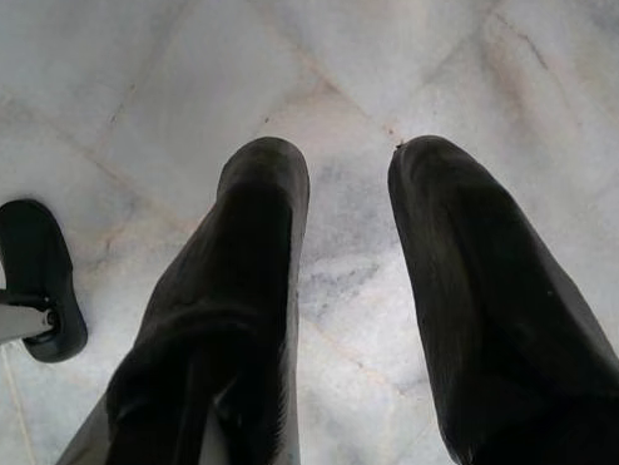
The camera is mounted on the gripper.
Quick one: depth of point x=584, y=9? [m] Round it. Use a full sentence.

Relative to the camera, point x=584, y=9 sits at a depth of 0.62m.

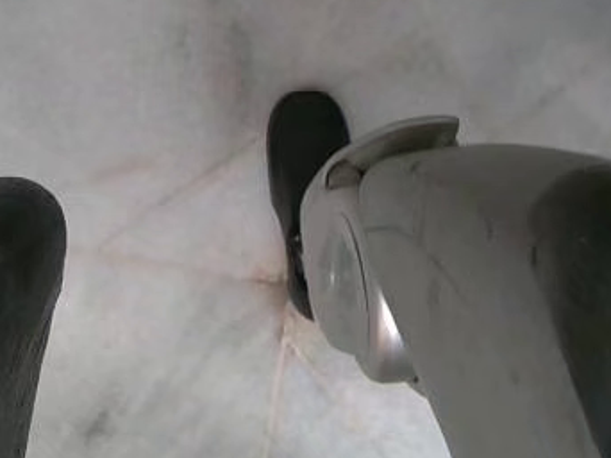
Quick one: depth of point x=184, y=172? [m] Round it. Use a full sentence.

Relative to the camera, point x=184, y=172 sits at a depth of 0.59m.

